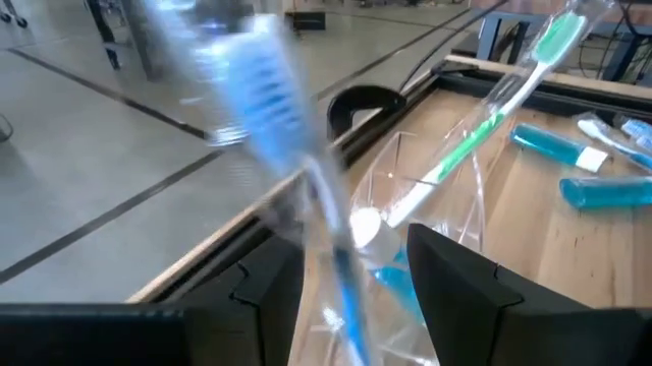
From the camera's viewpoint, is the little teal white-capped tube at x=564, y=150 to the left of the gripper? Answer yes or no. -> No.
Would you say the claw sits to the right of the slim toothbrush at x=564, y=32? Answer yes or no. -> No.
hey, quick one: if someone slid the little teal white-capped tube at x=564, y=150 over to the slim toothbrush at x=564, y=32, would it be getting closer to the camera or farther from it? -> Closer.
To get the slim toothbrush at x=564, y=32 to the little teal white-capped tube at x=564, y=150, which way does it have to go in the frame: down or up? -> Down.
